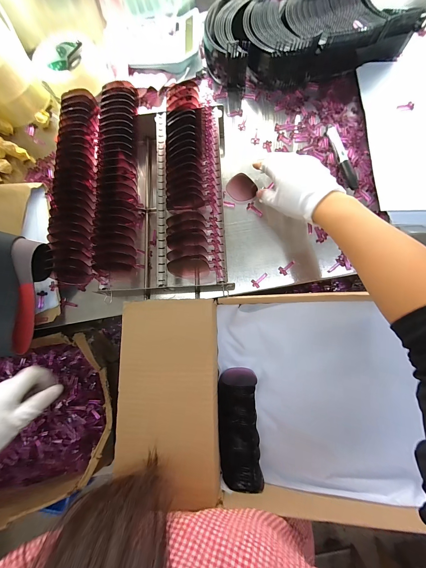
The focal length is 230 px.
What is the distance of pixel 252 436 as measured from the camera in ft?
1.115

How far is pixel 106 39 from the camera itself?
18.29 inches

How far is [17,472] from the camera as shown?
1.478 feet

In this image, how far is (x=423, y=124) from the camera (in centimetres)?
40.1

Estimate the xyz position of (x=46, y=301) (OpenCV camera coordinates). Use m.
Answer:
(-0.288, 0.030, 0.395)

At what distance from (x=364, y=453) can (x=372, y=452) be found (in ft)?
0.034

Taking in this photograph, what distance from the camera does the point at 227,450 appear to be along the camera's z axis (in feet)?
1.116

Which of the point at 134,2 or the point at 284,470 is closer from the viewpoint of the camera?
the point at 284,470

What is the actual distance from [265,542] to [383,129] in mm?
597

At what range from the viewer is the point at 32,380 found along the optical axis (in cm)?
29.0

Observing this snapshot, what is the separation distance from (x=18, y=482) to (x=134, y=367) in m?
0.403

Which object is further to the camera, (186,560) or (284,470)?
(284,470)

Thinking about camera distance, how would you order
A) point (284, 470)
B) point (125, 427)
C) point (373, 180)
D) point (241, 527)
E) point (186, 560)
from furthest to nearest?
point (373, 180) > point (284, 470) > point (125, 427) > point (241, 527) > point (186, 560)

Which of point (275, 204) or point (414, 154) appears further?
point (414, 154)

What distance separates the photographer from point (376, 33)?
14.98 inches

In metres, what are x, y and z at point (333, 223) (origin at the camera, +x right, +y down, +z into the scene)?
(0.148, -0.074, 0.280)

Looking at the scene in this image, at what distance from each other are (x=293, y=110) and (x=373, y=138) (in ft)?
0.504

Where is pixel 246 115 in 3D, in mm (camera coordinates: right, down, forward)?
(65, -327, 443)

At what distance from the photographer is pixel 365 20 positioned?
39.7cm

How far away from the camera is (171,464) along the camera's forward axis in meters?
0.294

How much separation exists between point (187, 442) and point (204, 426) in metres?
0.030

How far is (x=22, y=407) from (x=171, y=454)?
19.1cm

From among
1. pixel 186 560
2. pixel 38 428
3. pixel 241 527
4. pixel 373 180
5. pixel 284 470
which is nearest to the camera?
pixel 186 560
